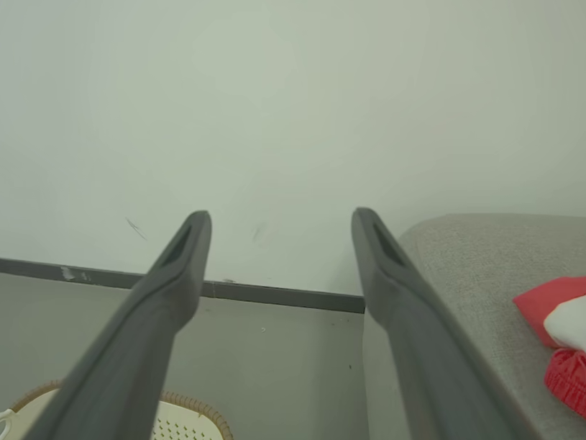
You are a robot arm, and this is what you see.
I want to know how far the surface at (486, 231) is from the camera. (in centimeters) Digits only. 40.9
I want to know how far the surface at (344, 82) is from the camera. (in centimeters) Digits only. 50.2
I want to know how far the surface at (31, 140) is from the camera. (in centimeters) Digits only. 61.2
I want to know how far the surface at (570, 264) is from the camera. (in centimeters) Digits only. 34.7
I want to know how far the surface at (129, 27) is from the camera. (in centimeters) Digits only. 48.9
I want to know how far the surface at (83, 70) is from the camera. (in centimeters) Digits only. 53.1
